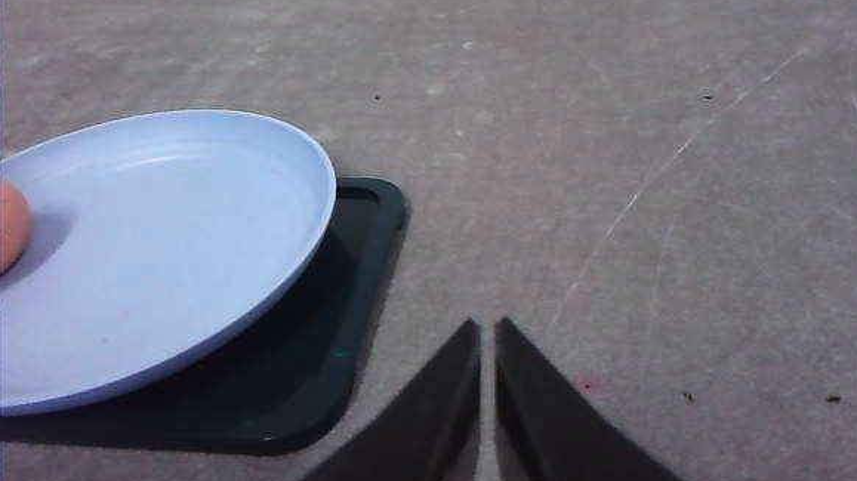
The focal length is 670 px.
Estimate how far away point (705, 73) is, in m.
0.478
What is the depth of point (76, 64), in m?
0.525
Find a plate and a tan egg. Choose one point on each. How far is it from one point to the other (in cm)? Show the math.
Plate: at (178, 221), depth ≈ 33.4 cm
Tan egg: at (14, 209), depth ≈ 30.2 cm
Gap in the image plane ≈ 6.0 cm
Depth gap = 33.4 - 30.2 = 3.2 cm
Distance = sqrt(gap in the image plane^2 + depth gap^2) = sqrt(6.0^2 + 3.2^2) = 6.8 cm
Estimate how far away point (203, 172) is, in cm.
36.3
